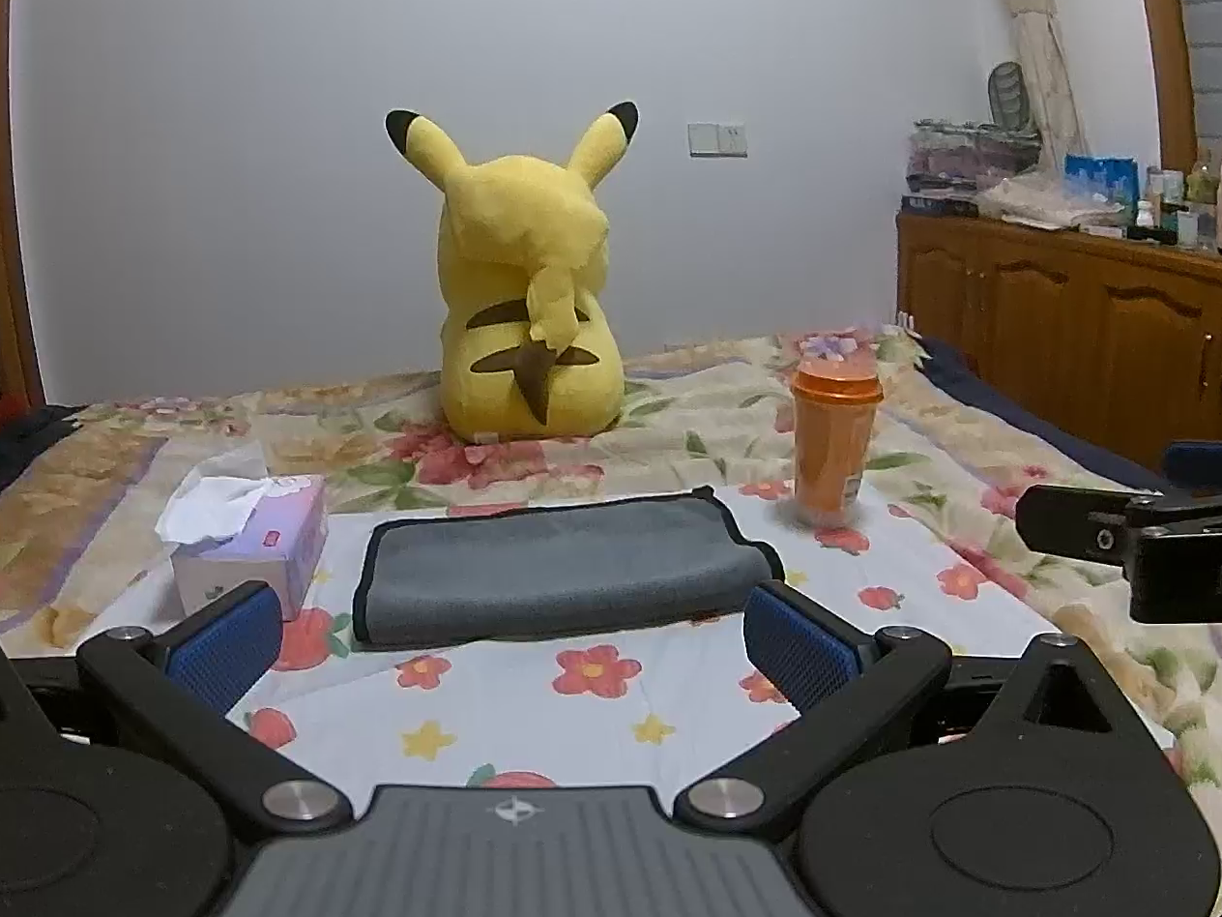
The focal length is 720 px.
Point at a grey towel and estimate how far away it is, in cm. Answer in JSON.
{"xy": [637, 561], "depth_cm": 52.4}
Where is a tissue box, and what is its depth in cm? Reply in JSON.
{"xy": [277, 547], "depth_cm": 47.9}
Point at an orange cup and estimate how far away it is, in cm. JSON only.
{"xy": [836, 395], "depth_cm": 54.6}
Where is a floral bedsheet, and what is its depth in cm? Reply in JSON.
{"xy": [52, 552], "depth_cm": 58.2}
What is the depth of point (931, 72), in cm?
176.2
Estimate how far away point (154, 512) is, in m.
0.689
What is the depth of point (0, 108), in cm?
145.6
